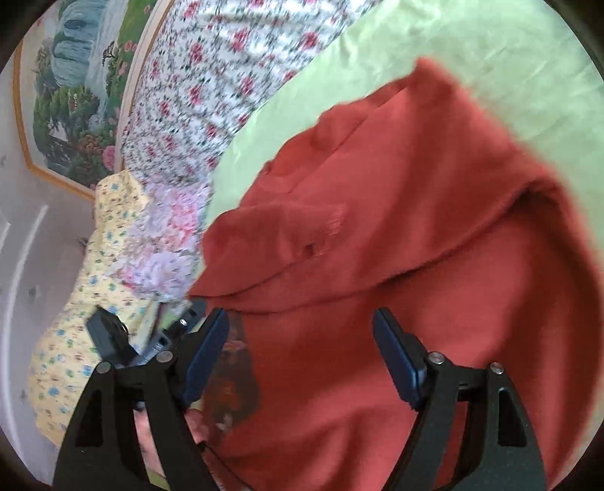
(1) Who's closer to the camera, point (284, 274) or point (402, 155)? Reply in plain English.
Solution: Point (402, 155).
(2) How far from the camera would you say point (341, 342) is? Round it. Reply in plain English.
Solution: Roughly 6 inches.
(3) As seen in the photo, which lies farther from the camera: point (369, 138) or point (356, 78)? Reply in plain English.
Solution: Point (356, 78) is the farther one.
